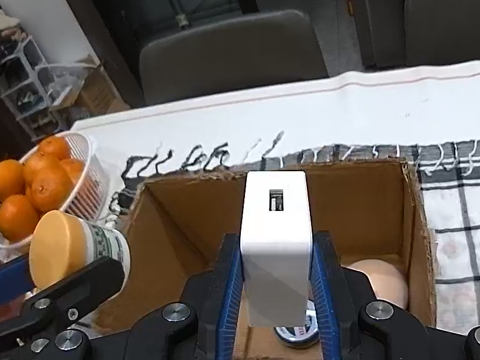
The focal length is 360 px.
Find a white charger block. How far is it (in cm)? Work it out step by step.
Pixel: (275, 244)
Edges: (240, 249), (313, 249)
Size in the image = 313 - 240 = 73 px
True size ≈ 2.2 cm
Distance = focal length * true size / size in the image = 360 * 2.2 / 73 = 10.8 cm
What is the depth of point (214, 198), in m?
0.31
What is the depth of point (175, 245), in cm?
34.5
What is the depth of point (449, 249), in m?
0.34
